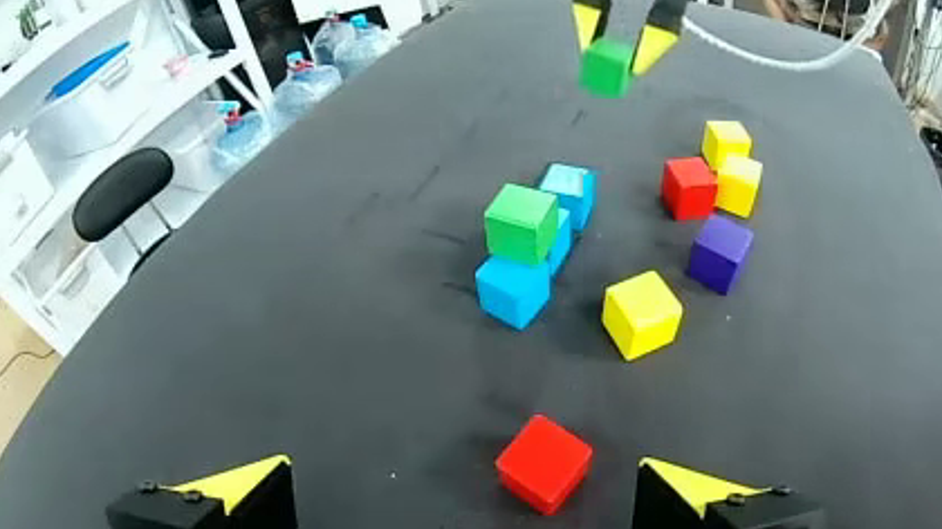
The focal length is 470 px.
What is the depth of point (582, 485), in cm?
20.3
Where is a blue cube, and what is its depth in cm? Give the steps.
Position in the image: (512, 288)
Edge pixels: (478, 289), (547, 298)
Apparent span = √((547 - 478)² + (298 - 289)²) = 70 px
Physical span ≈ 3.9 cm
Depth = focal length · physical span / apparent span = 470 · 3.9 / 70 = 26.2 cm
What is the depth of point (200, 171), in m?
1.399
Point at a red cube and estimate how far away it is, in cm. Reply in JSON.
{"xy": [541, 467], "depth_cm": 18.4}
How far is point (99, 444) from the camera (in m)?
0.252
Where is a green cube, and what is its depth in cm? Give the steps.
Position in the image: (521, 216)
Edge pixels: (511, 258), (530, 189)
Apparent span = √((530 - 511)² + (258 - 189)²) = 72 px
Physical span ≈ 3.8 cm
Depth = focal length · physical span / apparent span = 470 · 3.8 / 72 = 24.8 cm
